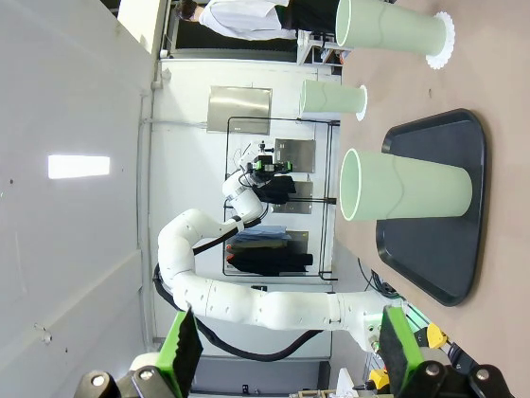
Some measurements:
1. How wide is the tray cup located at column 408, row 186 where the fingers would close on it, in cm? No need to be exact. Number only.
7
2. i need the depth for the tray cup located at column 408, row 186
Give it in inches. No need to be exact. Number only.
15
